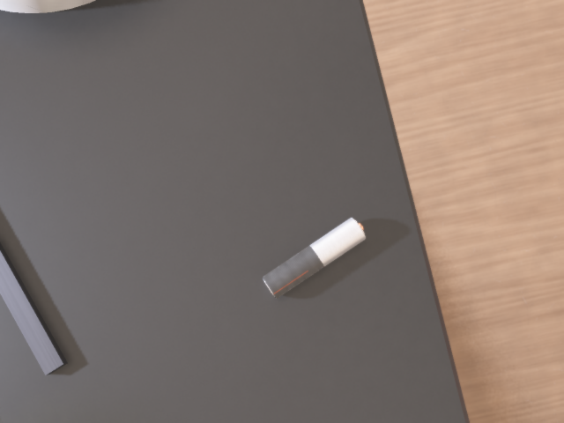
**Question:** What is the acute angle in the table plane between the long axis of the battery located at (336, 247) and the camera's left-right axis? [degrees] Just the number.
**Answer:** 34

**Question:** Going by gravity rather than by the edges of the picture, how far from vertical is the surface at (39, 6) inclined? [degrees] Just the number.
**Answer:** 9

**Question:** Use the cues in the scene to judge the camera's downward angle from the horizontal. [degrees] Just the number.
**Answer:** 81

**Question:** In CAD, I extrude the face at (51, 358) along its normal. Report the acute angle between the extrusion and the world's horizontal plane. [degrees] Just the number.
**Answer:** 90

